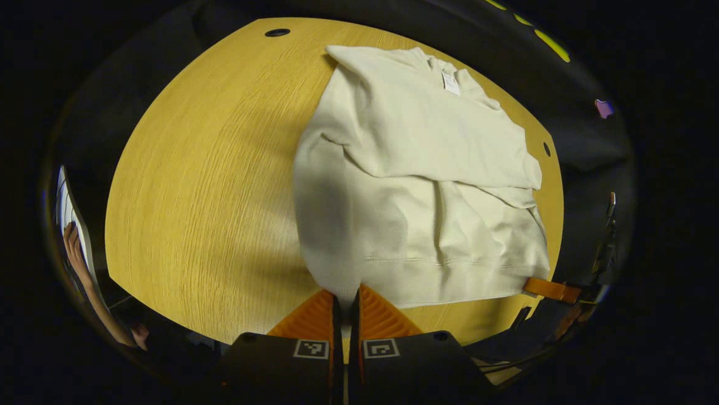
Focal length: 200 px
please estimate depth for point column 252, row 260 121 millimetres
what is distance between point column 256, row 157 and point column 252, row 260 86 millimetres
What's the depth to point column 256, row 157? 128 millimetres
Compute the depth of point column 268, row 163 in camera coordinates. 131 millimetres
